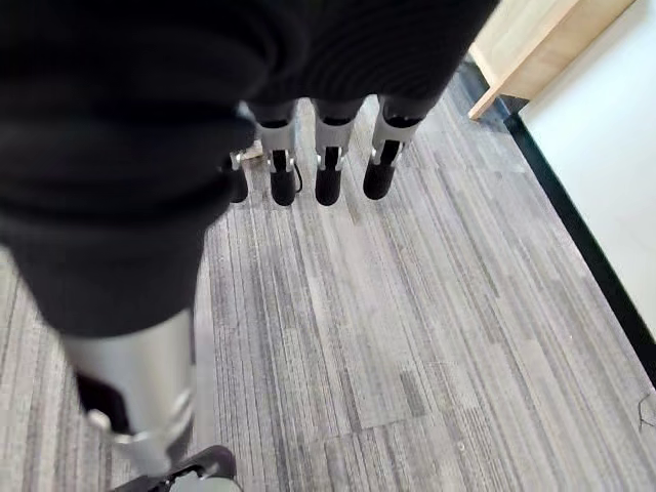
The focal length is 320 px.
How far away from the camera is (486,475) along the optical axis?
566 millimetres

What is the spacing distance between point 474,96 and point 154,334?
142.7 centimetres

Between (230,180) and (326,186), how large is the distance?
123 millimetres

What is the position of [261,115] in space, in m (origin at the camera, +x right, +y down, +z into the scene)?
(-0.023, -0.058, 0.124)

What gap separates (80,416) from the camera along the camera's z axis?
17.53 inches

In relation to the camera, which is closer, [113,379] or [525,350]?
[113,379]

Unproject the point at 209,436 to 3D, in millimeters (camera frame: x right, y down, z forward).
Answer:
(-164, 254, 476)

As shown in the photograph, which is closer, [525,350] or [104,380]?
[104,380]

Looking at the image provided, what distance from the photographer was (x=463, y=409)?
24.03 inches

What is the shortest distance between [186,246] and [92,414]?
47 mm

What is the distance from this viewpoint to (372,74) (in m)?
0.071

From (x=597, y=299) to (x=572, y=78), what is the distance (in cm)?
68.6

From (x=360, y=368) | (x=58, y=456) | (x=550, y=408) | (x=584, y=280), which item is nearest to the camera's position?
(x=58, y=456)

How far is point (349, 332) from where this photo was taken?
61.7 centimetres

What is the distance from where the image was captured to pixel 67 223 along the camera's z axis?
5.0 centimetres

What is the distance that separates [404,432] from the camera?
1.838ft

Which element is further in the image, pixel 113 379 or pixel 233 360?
pixel 233 360

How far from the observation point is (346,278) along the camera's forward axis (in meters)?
0.678

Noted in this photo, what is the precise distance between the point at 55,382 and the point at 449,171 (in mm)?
1005

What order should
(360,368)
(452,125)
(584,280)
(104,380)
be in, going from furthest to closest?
(452,125) → (584,280) → (360,368) → (104,380)

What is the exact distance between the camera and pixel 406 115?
113 millimetres

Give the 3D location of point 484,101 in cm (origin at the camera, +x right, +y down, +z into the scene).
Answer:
(54.5, -54.3, 107.5)

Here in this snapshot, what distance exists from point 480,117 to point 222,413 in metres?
1.213
